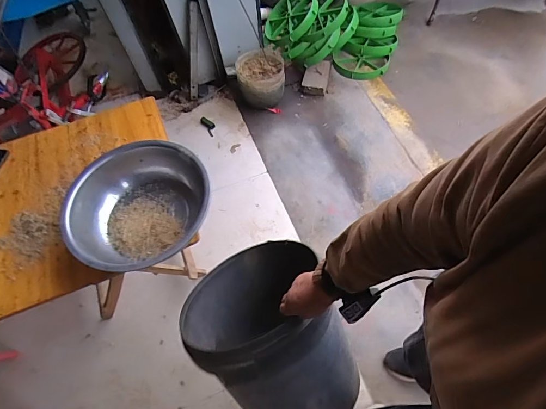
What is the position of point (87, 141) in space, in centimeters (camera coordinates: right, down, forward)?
(-55.1, -18.9, 106.8)

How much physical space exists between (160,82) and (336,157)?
963 mm

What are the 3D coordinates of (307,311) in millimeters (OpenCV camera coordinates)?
(63, 190, 617)

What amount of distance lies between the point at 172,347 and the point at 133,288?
25.8 cm

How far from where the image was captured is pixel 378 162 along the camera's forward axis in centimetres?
153.4

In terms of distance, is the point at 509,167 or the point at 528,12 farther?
the point at 528,12

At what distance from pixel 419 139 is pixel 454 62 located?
54.3 centimetres

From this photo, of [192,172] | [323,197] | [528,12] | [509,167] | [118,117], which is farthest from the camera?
[528,12]

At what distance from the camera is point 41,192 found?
100.4cm

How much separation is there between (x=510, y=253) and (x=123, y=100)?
189.2cm

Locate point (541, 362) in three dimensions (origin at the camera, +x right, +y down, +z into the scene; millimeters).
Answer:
(163, 96, 203)

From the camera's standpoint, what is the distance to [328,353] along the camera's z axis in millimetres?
764

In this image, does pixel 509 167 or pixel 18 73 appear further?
pixel 18 73

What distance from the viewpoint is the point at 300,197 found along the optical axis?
148.2cm

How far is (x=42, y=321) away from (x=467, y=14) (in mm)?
2542

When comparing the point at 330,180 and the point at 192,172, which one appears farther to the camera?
the point at 330,180

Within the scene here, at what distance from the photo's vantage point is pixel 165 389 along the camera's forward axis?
119.9 cm

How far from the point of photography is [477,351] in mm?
251

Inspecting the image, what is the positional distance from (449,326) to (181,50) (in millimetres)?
1752

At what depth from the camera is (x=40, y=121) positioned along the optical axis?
4.854 feet

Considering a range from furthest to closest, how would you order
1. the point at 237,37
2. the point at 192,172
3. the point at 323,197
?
1. the point at 237,37
2. the point at 323,197
3. the point at 192,172

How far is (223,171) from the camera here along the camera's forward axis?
5.102 feet

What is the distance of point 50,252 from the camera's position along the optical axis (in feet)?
3.015
